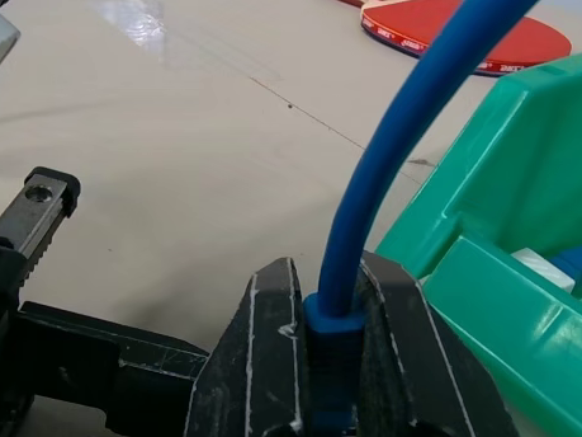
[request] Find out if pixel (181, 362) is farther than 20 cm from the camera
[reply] No.
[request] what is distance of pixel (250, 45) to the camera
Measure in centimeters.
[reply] Roughly 42.3 cm from the viewpoint.
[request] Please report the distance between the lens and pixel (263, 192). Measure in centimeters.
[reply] Its depth is about 25.5 cm.
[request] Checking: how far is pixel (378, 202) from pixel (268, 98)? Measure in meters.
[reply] Roughly 0.291 m in a straight line.
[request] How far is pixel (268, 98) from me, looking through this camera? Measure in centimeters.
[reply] Roughly 34.9 cm from the viewpoint.
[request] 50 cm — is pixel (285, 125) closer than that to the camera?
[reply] Yes.
